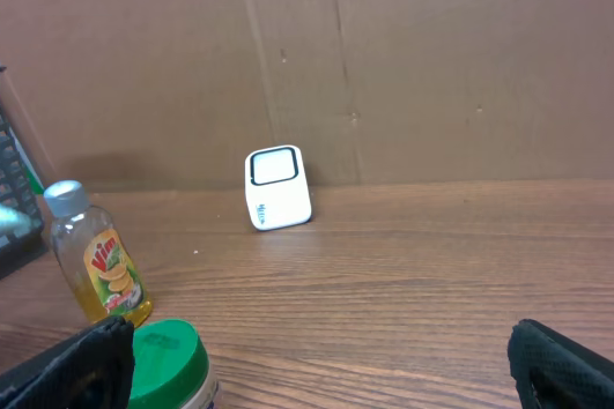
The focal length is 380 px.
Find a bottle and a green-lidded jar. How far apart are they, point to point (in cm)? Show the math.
Bottle: at (96, 264), depth ≈ 36.6 cm
Green-lidded jar: at (176, 385), depth ≈ 22.6 cm
Gap across the image ≈ 14.6 cm
Depth gap = 36.6 − 22.6 = 14.0 cm
Distance = √(gap across the image² + depth gap²) = √(14.6² + 14.0²) = 20.2 cm
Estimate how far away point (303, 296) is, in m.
0.404
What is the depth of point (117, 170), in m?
0.833
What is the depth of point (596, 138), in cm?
51.6
